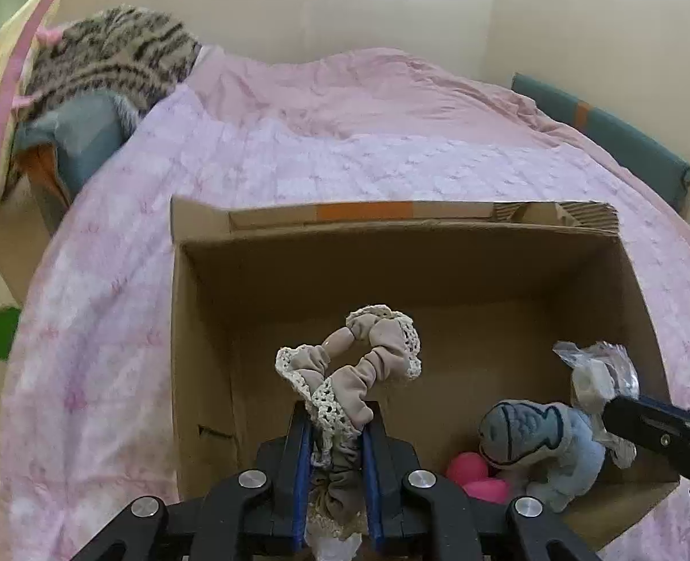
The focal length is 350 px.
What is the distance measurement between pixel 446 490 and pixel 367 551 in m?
0.16

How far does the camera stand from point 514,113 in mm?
1134

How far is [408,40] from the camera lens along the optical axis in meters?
1.41

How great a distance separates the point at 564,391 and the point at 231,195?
18.32 inches

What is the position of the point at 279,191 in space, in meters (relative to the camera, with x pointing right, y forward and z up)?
(-0.100, 0.527, 0.139)

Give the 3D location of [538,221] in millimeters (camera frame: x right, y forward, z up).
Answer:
(182, 295, 59)

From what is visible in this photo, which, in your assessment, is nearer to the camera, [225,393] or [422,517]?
[422,517]

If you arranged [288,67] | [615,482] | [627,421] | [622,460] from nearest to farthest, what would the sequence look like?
[627,421]
[622,460]
[615,482]
[288,67]

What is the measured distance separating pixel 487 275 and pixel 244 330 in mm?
176

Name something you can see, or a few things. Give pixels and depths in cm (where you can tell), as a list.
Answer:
- blue fish plush [540, 444]: 16.4 cm
- pink ball [471, 473]: 18.4 cm
- beige lace-trimmed scrunchie [368, 353]
- open cardboard box [202, 364]: 16.6 cm
- pink bed [368, 152]: 72.1 cm
- striped furry pillow [110, 60]: 45.7 cm

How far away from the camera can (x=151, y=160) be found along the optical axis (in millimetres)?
451

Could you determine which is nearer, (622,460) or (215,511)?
(215,511)

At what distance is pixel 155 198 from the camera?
1.361 feet

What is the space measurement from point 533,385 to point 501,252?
12.0 cm

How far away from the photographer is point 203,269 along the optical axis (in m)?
0.17

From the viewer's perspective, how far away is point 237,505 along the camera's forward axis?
0.207 feet

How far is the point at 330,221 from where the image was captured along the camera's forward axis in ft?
1.14

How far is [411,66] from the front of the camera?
4.137 feet
